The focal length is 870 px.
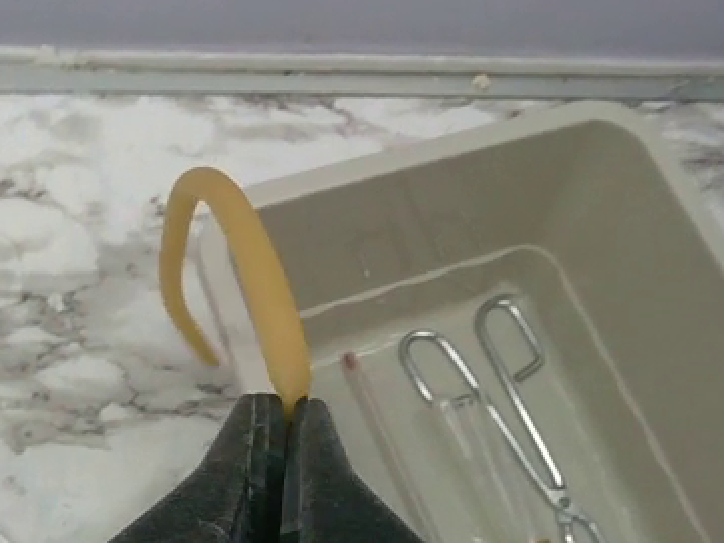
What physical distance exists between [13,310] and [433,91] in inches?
11.81

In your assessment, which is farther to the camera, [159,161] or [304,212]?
[159,161]

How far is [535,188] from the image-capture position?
1.416ft

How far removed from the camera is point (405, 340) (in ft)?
1.60

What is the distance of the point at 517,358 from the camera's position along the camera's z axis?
495 millimetres

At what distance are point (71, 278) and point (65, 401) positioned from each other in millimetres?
73

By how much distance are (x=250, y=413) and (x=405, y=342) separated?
356mm

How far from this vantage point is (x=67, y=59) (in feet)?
1.80

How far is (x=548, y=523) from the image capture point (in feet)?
1.48

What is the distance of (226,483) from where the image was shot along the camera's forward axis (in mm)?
101

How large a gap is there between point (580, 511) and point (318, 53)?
33.0cm

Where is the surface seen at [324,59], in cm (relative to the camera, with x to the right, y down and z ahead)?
(-2.5, -13.9, 57.9)

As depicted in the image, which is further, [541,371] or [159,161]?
[159,161]

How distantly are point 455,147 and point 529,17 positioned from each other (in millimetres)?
241

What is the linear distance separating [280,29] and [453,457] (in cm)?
29.5

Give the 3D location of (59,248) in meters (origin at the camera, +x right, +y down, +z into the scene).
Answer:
(-0.172, -0.013, 0.488)

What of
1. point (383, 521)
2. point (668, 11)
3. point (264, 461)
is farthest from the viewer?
point (668, 11)

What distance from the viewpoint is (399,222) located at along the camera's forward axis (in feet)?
1.34

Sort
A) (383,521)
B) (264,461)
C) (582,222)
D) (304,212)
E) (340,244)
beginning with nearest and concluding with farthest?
1. (383,521)
2. (264,461)
3. (304,212)
4. (340,244)
5. (582,222)

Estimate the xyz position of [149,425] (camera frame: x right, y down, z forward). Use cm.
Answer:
(-11.1, 8.0, 44.8)

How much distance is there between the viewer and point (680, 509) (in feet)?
1.41

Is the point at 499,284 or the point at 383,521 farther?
the point at 499,284

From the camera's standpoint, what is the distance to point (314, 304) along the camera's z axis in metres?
0.44
